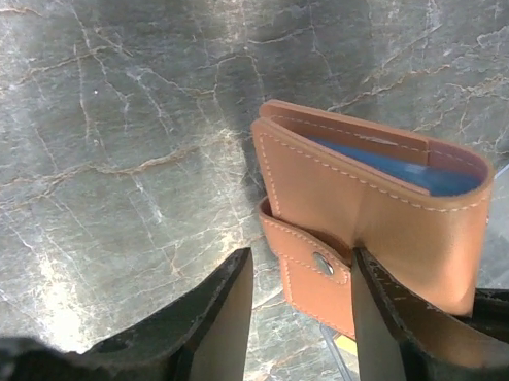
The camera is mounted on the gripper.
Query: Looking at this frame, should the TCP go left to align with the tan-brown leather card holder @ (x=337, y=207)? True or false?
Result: false
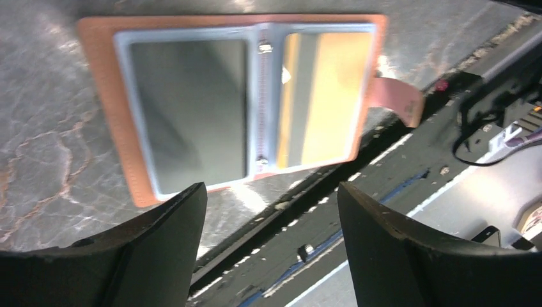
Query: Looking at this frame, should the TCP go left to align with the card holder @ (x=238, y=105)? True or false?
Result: true
